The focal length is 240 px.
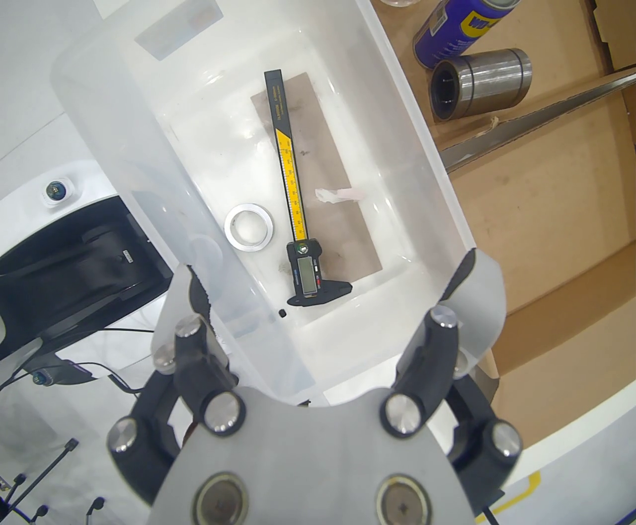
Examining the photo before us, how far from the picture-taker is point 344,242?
0.849 ft

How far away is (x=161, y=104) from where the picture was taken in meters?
0.22

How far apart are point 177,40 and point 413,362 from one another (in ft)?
0.80

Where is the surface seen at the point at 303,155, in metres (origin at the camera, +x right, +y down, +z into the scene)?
(-0.014, -0.097, 0.237)

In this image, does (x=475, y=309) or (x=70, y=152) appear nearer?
(x=475, y=309)

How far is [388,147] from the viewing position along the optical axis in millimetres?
215

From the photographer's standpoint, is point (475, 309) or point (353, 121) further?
point (353, 121)

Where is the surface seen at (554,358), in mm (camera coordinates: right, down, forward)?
(256, 114, 240)

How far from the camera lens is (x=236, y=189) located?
24.1 cm

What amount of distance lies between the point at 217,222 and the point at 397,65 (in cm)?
20.6

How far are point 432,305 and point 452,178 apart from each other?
0.15m

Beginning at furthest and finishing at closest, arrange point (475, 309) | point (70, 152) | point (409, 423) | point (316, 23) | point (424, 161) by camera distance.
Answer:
point (70, 152) > point (316, 23) > point (424, 161) > point (475, 309) > point (409, 423)

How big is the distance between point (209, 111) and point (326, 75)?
0.12m

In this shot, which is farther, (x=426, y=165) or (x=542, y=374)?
(x=542, y=374)

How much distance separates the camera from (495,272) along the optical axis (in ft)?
0.28

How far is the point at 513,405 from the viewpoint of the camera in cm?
27.3

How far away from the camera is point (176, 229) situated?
0.18 meters

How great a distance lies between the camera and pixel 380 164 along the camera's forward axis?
0.24 meters

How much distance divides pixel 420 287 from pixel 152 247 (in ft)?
2.53

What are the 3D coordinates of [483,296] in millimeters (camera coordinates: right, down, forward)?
(56, 15, 79)

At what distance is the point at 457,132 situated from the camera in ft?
0.78

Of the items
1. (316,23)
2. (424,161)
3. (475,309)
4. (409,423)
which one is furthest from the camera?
(316,23)

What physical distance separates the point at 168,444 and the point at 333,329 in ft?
0.75
